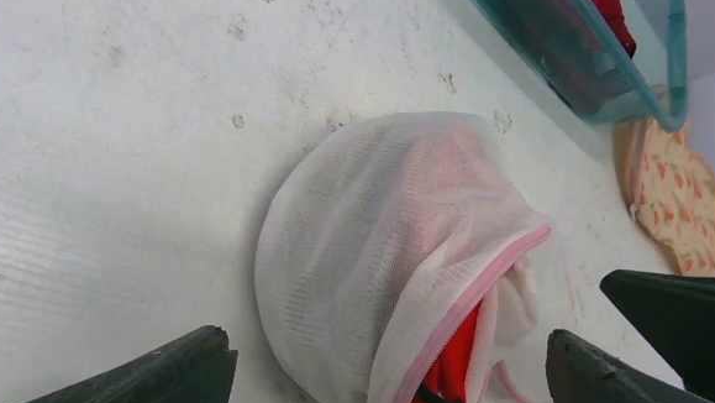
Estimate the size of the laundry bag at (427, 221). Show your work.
Actual size ≈ 15.9 cm
Opposite edges: (321, 402), (486, 123)
Size in the image = √((486 - 321)² + (402 - 123)²) = 324 px
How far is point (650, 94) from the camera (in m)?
0.464
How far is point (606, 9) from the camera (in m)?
0.477
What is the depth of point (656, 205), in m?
0.640
